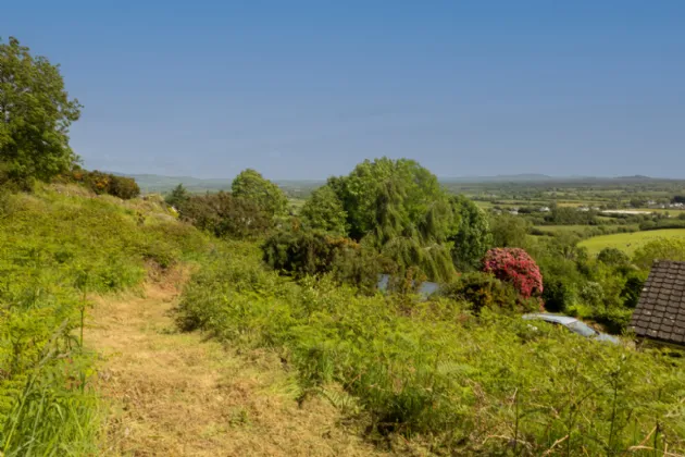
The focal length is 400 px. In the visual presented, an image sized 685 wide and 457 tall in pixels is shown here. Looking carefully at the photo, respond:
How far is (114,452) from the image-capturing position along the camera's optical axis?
10.1ft

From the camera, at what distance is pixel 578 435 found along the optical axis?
2988 mm

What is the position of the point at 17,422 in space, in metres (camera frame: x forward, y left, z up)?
(2.61, 2.10, -1.26)

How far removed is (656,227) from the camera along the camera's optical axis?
208 ft

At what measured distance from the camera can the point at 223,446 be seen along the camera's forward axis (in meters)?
3.36

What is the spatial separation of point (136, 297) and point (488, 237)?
105ft

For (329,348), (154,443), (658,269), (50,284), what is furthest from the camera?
(658,269)

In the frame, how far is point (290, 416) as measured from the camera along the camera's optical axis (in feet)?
13.0

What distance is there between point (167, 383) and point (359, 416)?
2.07m

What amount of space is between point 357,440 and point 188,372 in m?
2.29

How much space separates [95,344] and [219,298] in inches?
88.3

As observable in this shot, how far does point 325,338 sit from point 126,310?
197 inches

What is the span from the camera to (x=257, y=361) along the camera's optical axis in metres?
5.16

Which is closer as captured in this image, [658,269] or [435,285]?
[658,269]

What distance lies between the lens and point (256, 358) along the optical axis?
531cm

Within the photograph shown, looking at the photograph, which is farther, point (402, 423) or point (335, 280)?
point (335, 280)

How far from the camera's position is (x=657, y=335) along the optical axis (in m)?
8.91

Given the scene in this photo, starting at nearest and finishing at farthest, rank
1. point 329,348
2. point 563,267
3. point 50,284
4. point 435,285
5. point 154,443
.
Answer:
point 154,443, point 329,348, point 50,284, point 435,285, point 563,267

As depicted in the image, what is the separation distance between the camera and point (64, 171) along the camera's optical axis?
19750 mm

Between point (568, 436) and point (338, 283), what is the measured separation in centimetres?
805

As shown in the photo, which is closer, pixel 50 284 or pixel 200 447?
pixel 200 447

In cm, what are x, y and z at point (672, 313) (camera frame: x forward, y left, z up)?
(927, -759, -196)

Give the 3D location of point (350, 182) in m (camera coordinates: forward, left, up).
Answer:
(29.11, -0.59, 3.34)
